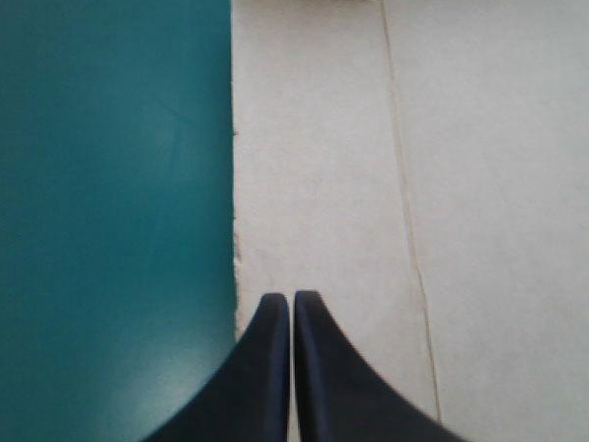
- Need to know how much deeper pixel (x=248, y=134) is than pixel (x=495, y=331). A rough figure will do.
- 5 cm
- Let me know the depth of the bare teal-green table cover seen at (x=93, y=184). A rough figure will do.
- 31 cm
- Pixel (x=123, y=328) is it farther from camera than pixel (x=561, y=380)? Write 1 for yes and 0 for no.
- 1
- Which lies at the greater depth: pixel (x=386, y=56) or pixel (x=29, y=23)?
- pixel (x=29, y=23)
